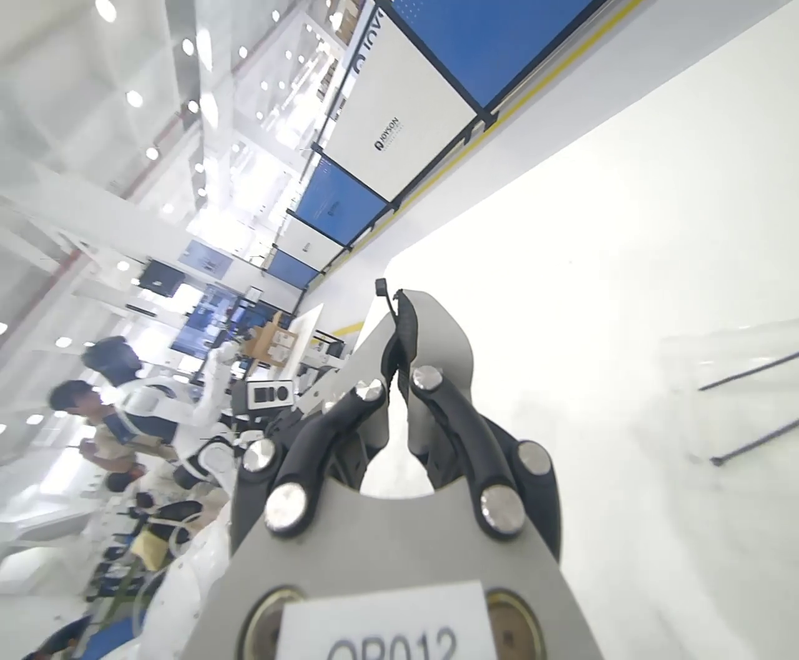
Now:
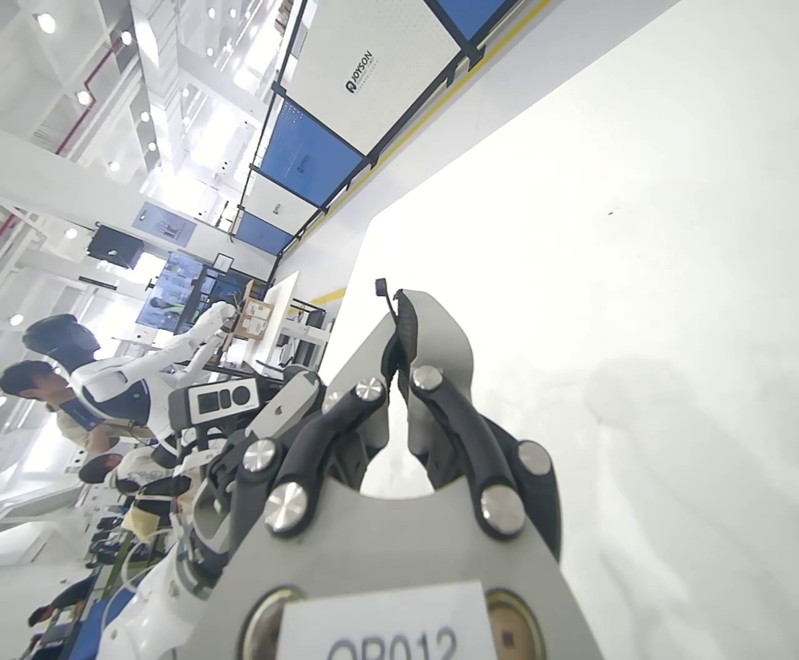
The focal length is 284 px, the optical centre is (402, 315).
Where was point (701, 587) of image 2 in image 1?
[621, 540]
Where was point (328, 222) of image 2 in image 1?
[352, 259]
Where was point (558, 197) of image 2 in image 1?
[537, 249]
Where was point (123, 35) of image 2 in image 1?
[190, 104]
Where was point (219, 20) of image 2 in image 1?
[270, 91]
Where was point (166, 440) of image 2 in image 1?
[187, 460]
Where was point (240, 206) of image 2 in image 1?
[274, 244]
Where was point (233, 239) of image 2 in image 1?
[264, 274]
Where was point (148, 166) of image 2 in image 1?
[196, 209]
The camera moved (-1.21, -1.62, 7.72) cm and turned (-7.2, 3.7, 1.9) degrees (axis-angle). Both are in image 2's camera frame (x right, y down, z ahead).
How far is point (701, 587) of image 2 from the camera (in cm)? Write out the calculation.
In image 1: (621, 540)
Lens distortion: too large to triangulate
Estimated depth: about 14.3 cm
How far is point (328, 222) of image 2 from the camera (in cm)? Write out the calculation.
In image 1: (352, 259)
Lens distortion: small
Corrected for the turn = (352, 259) rotated by (7.2, -3.7, -1.9) degrees = (328, 222)
Shift in x = 328 - 328 = 0 px, too small to triangulate
Estimated depth: about 351.8 cm
